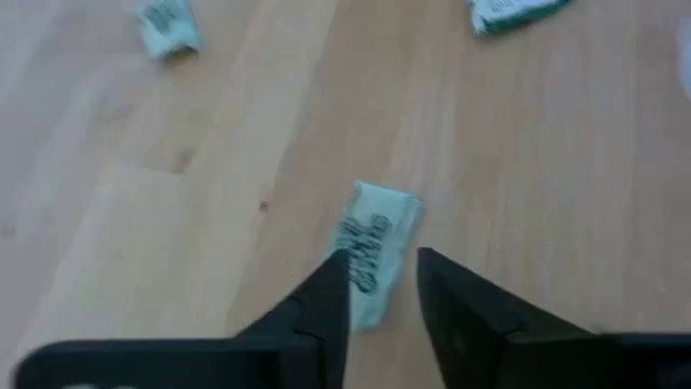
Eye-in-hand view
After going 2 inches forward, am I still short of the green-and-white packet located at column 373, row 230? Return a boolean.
False
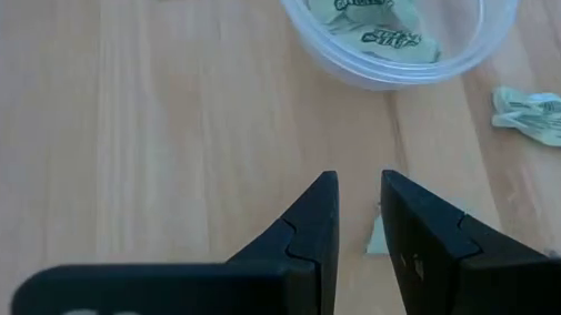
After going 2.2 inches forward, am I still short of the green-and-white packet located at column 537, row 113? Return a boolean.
True
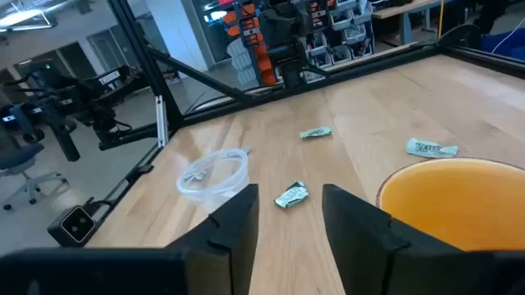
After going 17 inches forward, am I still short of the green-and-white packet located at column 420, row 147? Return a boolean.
False
